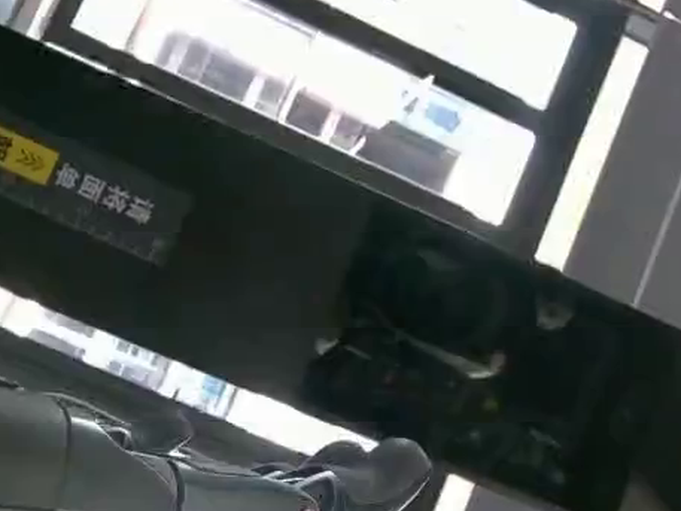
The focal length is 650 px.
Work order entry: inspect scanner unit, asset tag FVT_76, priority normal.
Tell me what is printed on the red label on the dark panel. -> The label on the dark panel is yellow rather than red, and it shows chevron arrows and part of a Chinese character.
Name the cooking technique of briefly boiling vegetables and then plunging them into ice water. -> Blanching
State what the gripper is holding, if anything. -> Nothing that can be seen
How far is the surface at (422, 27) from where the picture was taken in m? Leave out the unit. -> 2.66
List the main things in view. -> A wide dark glossy panel with a label and Chinese text, windows with buildings outside, a grey wall section, and grey robot gripper parts are in view.
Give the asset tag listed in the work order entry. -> The asset tag listed is FVT_76.
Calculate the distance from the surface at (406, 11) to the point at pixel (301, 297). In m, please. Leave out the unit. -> 2.46
